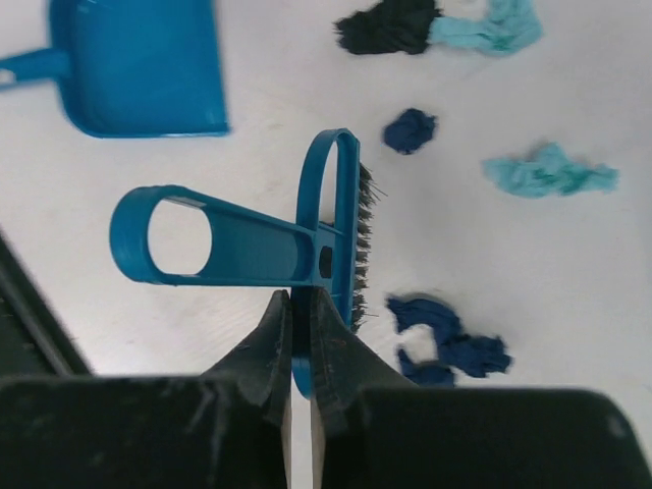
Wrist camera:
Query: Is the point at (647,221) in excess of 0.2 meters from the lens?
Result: yep
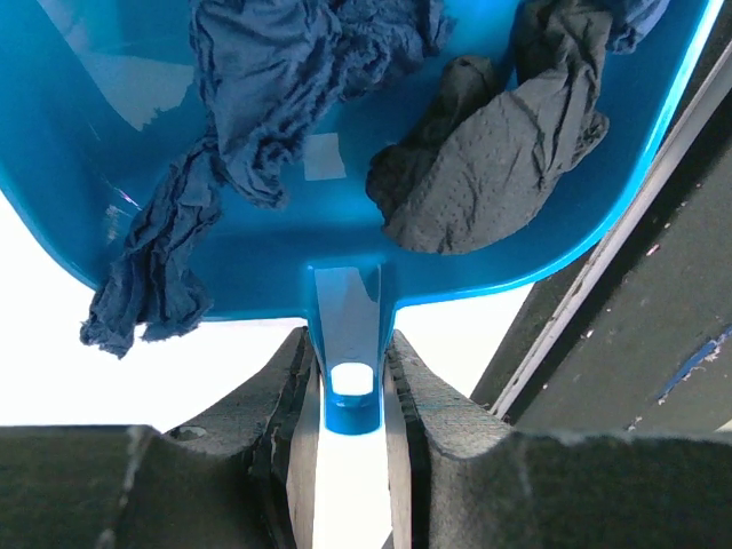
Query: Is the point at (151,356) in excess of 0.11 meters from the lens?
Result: yep
